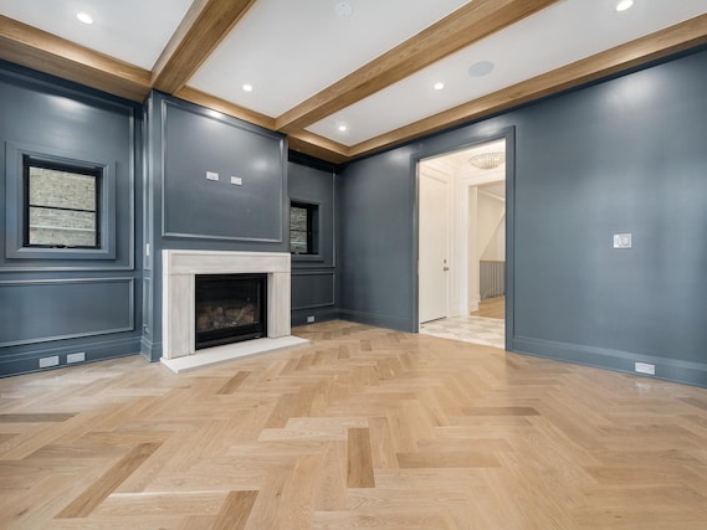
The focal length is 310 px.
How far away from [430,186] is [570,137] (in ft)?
7.49

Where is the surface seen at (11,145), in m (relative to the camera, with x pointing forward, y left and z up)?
(2.79, 3.03, 1.06)

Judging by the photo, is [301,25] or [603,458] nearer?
[603,458]

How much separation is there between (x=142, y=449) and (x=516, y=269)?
3.58m

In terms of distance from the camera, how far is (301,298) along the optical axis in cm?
507

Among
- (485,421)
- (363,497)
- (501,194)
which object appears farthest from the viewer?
(501,194)

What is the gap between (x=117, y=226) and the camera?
3.35m

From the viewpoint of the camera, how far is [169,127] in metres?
3.32

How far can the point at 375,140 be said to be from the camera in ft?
15.3

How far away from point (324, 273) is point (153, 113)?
318 cm

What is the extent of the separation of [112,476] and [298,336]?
8.98 ft

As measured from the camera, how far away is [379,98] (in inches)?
139

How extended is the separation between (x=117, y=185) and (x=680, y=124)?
5.36m

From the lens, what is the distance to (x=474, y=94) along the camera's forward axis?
3409mm

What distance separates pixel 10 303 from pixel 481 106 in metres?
5.05

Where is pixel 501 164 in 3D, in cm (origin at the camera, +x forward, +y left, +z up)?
(498, -244, 165)

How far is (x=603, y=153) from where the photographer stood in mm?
2882

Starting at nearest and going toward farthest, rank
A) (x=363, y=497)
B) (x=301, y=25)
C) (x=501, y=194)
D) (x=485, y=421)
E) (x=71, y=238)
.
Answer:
(x=363, y=497)
(x=485, y=421)
(x=301, y=25)
(x=71, y=238)
(x=501, y=194)

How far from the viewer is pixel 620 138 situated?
279 cm

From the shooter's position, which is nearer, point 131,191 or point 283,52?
point 283,52

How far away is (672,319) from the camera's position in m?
2.55

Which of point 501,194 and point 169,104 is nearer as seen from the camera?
point 169,104

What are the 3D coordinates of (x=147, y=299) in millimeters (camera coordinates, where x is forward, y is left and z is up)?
(3376, 2232, -379)
